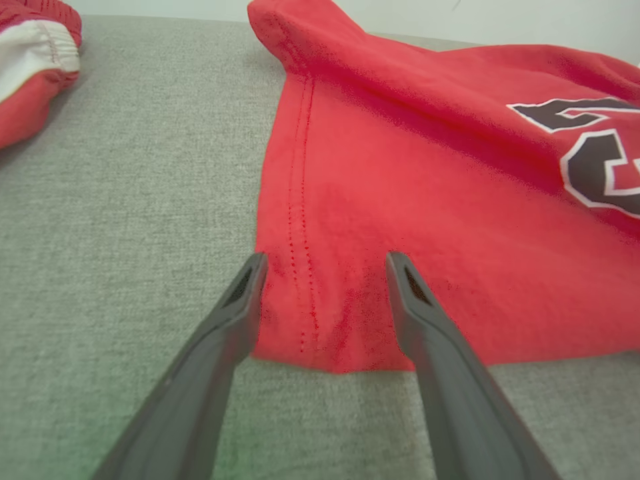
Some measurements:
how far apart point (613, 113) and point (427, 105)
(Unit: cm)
8.2 cm
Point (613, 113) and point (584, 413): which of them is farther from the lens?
point (613, 113)
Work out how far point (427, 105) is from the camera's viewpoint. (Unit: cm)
15.3 cm
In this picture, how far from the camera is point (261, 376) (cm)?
9.3 cm
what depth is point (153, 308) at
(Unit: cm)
9.9 cm
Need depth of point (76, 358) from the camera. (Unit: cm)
8.9 cm
